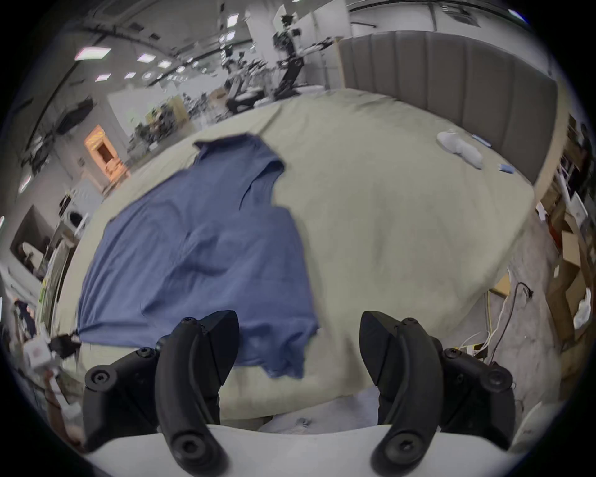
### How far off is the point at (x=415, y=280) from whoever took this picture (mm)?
142

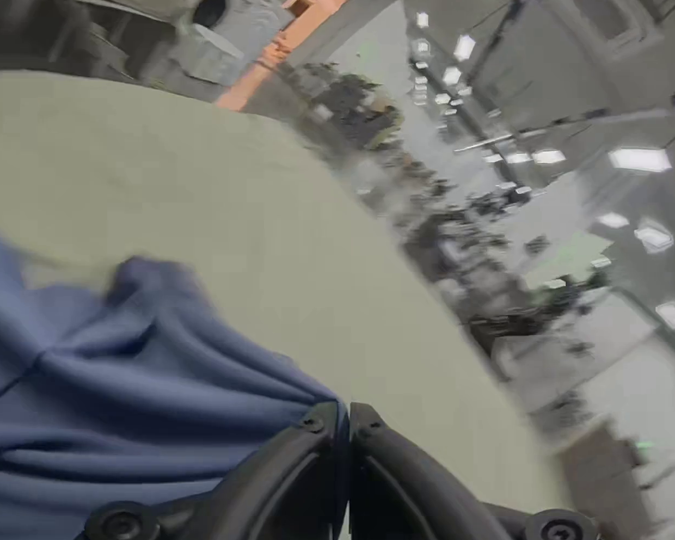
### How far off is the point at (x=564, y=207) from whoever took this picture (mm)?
5120

